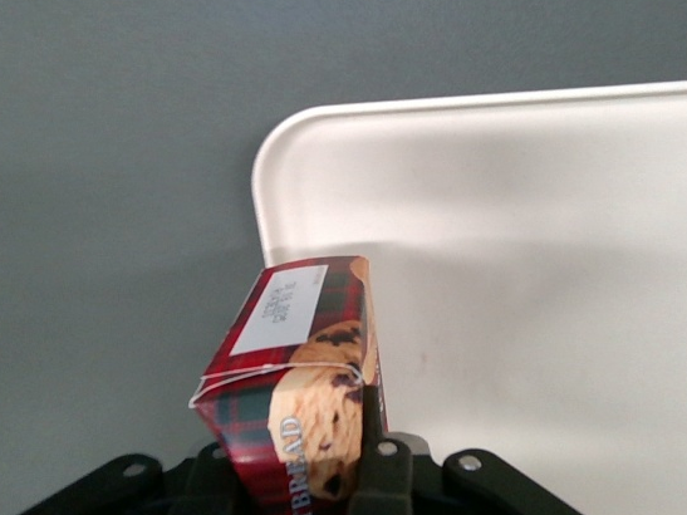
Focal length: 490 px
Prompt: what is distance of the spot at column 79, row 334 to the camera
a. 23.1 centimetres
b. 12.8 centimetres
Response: a

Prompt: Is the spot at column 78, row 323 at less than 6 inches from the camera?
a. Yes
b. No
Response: b

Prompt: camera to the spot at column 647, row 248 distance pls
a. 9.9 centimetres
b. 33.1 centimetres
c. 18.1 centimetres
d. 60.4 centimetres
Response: c

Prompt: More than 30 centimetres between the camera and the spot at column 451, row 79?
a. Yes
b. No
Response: b

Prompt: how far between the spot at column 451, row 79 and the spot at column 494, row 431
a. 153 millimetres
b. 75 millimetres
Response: a

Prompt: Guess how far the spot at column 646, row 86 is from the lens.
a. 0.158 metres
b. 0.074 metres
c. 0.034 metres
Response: a

